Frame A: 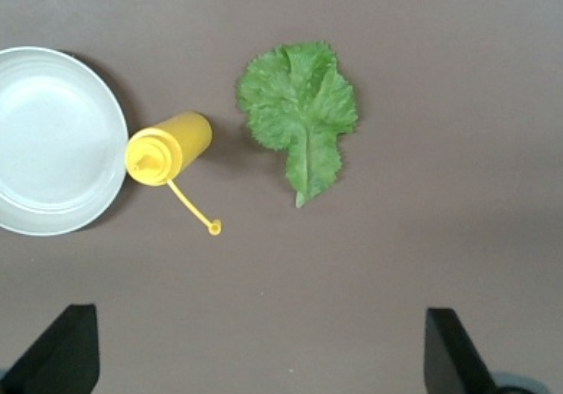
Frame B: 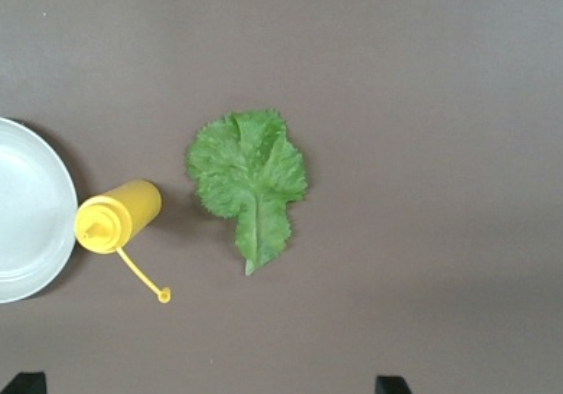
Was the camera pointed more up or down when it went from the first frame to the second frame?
up
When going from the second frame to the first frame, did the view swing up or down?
down
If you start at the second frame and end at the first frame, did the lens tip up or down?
down
